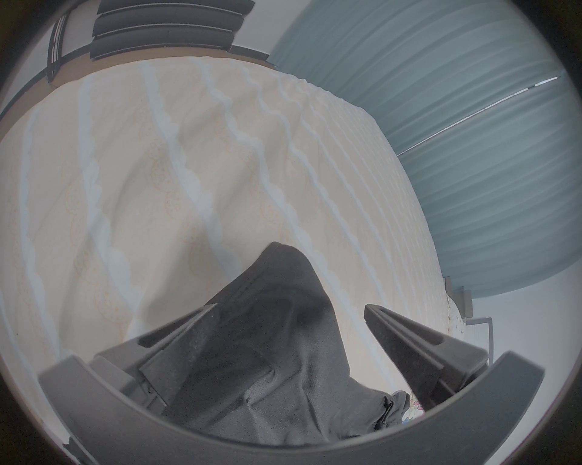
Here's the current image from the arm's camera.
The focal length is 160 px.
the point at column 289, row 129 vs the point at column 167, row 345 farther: point at column 289, row 129
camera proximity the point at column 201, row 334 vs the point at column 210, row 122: point at column 201, row 334
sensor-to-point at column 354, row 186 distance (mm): 265
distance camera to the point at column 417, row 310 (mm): 337
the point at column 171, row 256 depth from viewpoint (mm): 87
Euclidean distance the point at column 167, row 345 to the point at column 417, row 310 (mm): 531
